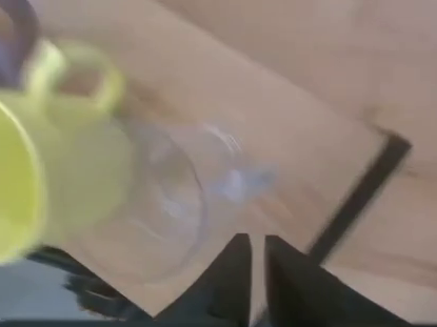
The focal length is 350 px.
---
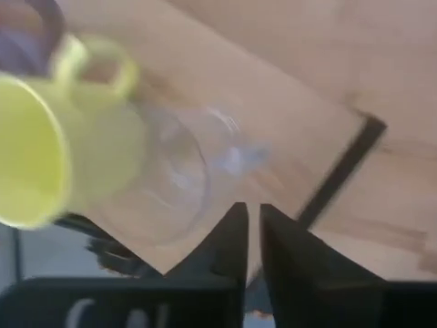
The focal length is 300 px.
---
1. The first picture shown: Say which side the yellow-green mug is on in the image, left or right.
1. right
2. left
2
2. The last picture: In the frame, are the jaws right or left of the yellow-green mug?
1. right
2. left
1
